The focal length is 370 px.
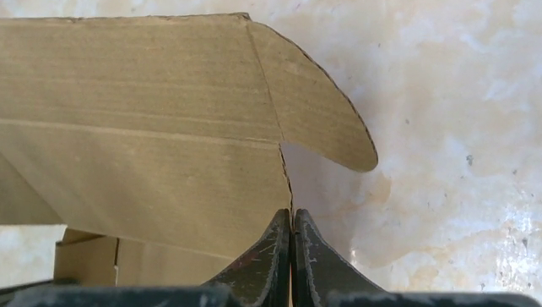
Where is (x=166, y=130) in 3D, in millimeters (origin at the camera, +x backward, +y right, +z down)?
(-161, -44, -10)

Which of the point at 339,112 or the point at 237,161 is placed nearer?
the point at 339,112

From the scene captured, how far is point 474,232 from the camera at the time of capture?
0.682 ft

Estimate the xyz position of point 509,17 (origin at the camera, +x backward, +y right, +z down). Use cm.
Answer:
(-20.9, 14.4, -8.2)

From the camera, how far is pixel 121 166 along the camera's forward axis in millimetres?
190

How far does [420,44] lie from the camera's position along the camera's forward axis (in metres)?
0.228

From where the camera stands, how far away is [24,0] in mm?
370

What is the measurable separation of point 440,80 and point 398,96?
2.7 cm

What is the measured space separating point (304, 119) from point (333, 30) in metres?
0.144

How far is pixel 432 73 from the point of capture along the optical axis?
0.736ft

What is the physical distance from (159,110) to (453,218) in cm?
17.7

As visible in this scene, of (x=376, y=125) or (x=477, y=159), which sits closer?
(x=477, y=159)

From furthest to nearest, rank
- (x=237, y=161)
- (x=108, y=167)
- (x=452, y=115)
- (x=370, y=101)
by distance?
(x=370, y=101) → (x=452, y=115) → (x=108, y=167) → (x=237, y=161)

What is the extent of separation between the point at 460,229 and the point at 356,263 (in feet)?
0.224

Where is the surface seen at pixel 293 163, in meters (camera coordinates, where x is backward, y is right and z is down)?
(-0.255, 0.016, 0.007)

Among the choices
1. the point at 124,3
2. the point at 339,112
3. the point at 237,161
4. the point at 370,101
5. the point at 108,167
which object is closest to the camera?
the point at 339,112

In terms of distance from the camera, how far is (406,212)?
0.224 m

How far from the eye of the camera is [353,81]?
0.799 ft

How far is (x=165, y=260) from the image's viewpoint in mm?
279

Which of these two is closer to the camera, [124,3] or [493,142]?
[493,142]

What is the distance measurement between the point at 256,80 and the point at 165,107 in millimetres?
45

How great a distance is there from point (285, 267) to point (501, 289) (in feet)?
0.582

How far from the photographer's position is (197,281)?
26.8 cm
